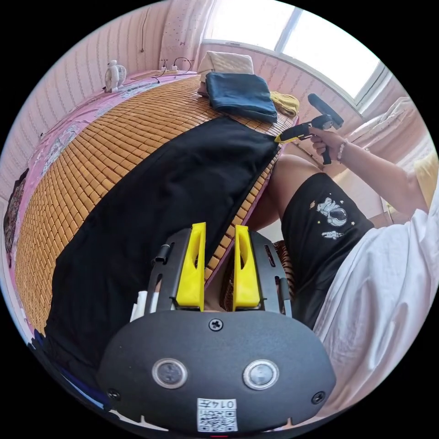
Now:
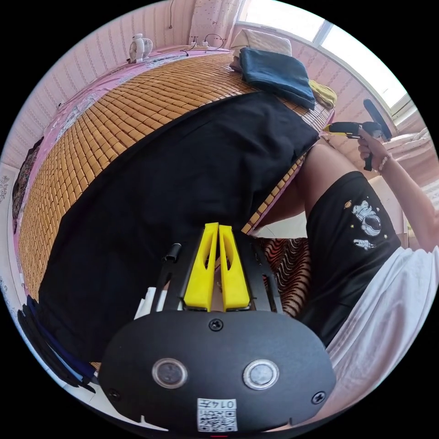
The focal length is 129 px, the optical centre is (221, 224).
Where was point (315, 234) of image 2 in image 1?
[289, 236]
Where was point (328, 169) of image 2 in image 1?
[293, 176]
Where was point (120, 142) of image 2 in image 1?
[108, 179]
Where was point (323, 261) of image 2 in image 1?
[299, 257]
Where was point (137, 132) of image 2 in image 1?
[122, 169]
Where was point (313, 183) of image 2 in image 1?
[281, 190]
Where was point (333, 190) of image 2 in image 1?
[299, 193]
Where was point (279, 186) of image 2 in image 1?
[250, 200]
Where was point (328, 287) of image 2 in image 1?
[308, 279]
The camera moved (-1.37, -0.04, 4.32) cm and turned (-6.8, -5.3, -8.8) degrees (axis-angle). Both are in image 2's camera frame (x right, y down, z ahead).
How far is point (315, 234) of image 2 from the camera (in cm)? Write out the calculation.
Same point in image 1: (289, 236)
Lens distortion: too large to triangulate
Depth ≈ 23.1 cm
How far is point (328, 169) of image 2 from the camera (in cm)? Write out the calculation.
Same point in image 1: (293, 176)
Lens distortion: too large to triangulate
Depth ≈ 23.2 cm
